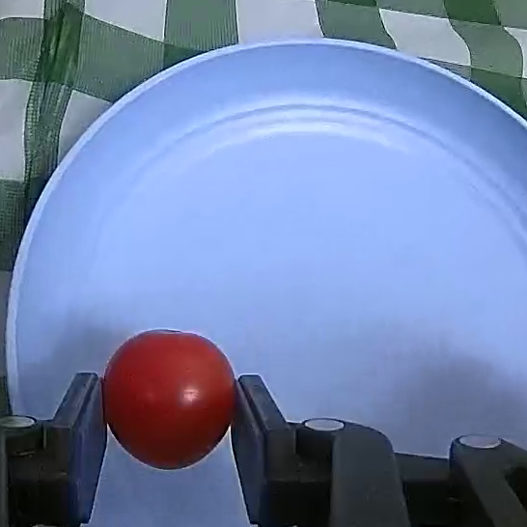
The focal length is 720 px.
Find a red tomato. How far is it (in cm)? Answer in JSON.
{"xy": [169, 400], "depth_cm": 13.7}
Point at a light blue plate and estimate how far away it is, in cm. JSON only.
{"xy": [338, 202], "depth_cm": 22.6}
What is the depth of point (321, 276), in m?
0.215
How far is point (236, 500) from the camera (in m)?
0.184
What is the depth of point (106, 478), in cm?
17.7
